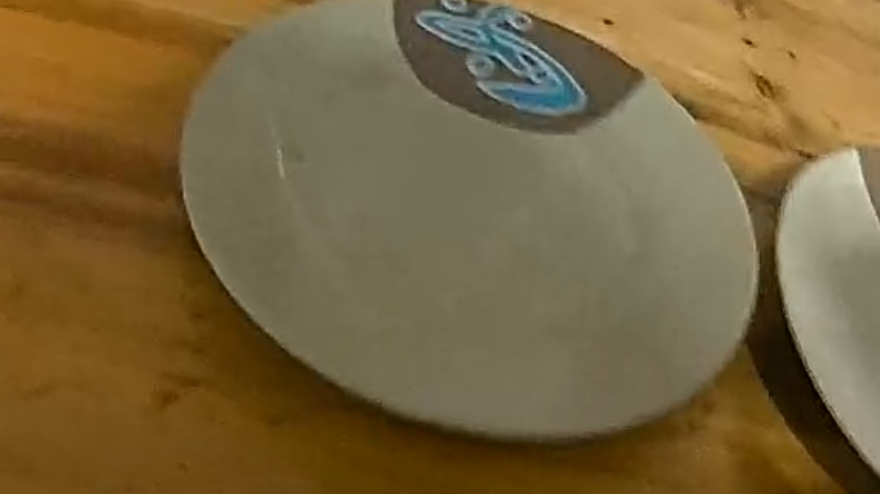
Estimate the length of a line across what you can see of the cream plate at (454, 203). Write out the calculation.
True size ≈ 14.8 cm
Opposite edges: (200, 89), (737, 343)
Size in the image = √((737 - 200)² + (343 - 89)²) = 594 px
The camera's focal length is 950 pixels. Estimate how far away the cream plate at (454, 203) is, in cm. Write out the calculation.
Depth = focal length × true size / size in the image = 950 × 14.8 / 594 = 23.7 cm
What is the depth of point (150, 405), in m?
0.201
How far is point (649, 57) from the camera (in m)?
0.316
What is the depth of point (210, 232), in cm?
20.8
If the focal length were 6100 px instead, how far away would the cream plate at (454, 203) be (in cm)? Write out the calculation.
Depth = focal length × true size / size in the image = 6100 × 14.8 / 594 = 152.0 cm
